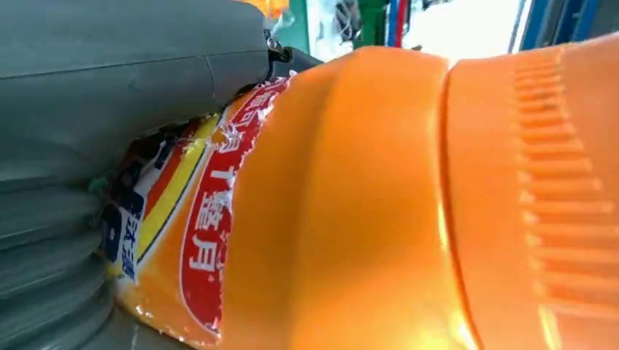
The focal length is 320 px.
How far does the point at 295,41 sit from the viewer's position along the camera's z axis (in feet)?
2.696

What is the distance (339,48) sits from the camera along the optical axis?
1.162m
